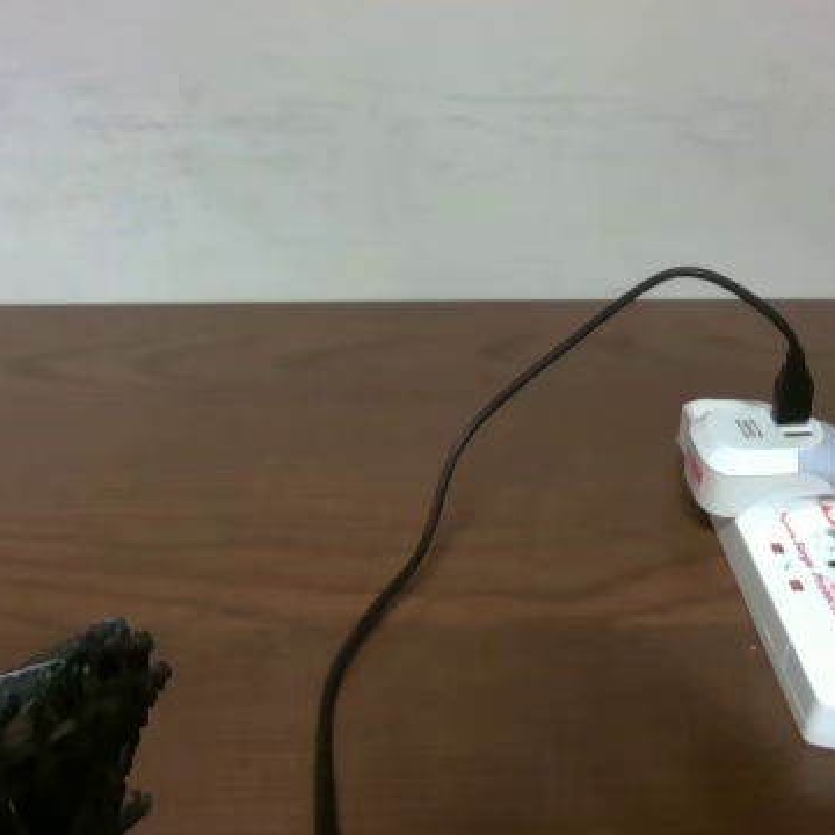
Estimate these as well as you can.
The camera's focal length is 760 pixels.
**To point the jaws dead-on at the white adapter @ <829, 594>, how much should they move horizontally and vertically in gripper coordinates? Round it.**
The sideways and vertical offset from the gripper's axis to the white adapter @ <829, 594> is 13 cm right and 12 cm down.

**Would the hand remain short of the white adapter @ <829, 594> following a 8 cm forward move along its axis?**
Yes

